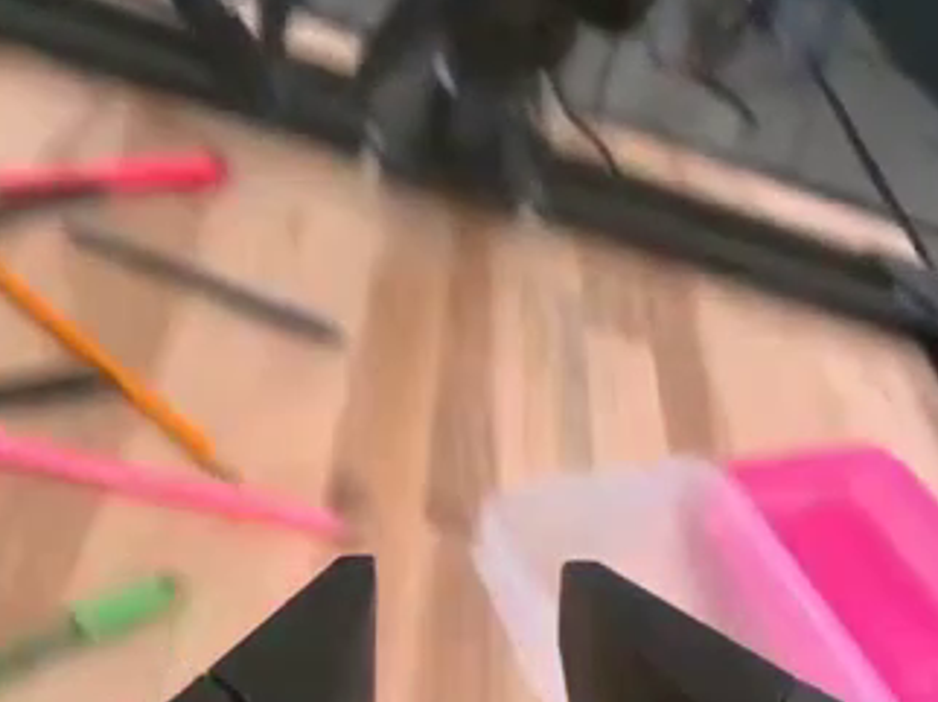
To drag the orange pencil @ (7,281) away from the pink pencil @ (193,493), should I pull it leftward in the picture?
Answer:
yes
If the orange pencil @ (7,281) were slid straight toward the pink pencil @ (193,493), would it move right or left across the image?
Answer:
right
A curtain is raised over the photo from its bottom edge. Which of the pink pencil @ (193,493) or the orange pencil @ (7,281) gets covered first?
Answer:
the pink pencil
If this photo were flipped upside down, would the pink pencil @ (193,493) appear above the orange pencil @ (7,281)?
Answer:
yes
